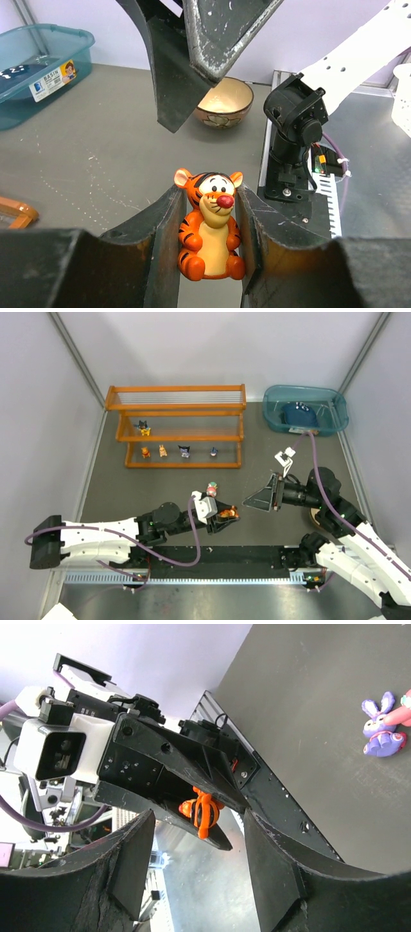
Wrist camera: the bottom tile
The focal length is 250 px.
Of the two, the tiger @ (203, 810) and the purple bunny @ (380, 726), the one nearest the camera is the tiger.
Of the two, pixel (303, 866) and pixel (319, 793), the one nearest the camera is pixel (303, 866).
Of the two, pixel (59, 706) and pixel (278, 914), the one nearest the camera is pixel (278, 914).
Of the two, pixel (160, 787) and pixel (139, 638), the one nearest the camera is pixel (160, 787).
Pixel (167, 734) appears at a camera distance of 21cm.
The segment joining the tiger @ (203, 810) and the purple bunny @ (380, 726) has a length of 27cm.
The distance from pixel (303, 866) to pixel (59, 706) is 19cm.
